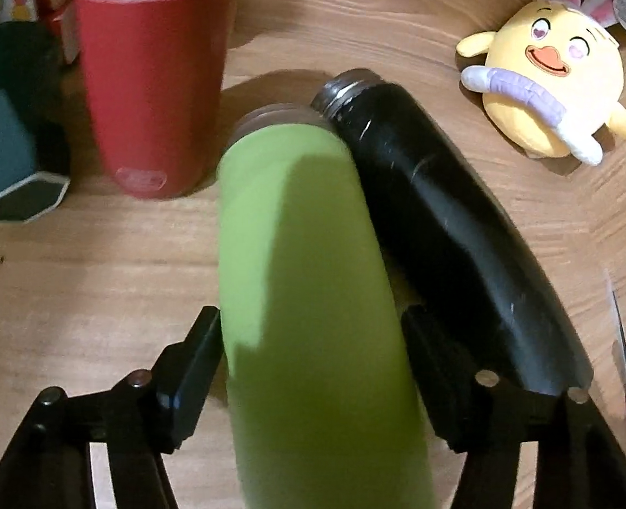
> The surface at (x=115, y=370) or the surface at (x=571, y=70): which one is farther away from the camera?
The surface at (x=571, y=70).
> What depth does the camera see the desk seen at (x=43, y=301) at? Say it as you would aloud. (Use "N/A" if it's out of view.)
Eleven centimetres.
